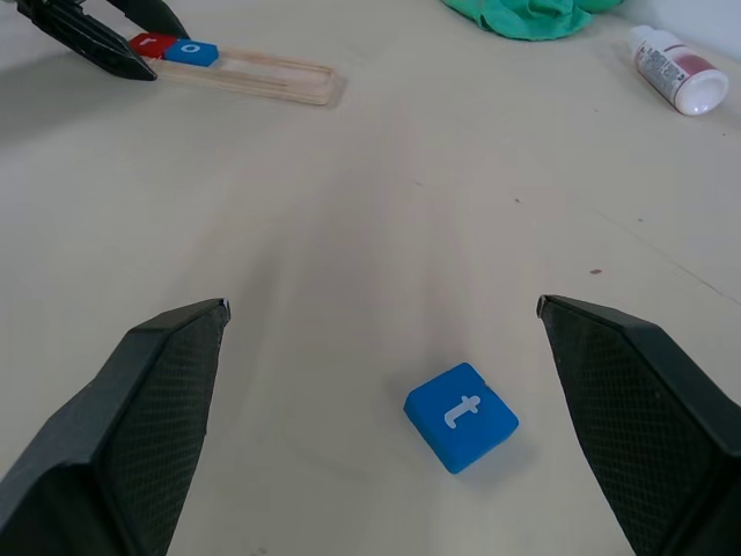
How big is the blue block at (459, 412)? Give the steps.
Physical size: about 3.3 cm
Edges: (434, 379), (488, 451)
Apparent size = sqrt((488 - 434)^2 + (451 - 379)^2) = 90 px
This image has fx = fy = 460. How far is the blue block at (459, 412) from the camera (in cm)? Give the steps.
Depth = focal length * physical size / apparent size = 460 * 3.3 / 90 = 16.9 cm
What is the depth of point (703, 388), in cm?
6.2
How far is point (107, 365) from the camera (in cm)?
6.6
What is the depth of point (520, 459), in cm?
16.7
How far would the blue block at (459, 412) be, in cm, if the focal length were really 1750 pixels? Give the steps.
Depth = focal length * physical size / apparent size = 1750 * 3.3 / 90 = 64.2 cm
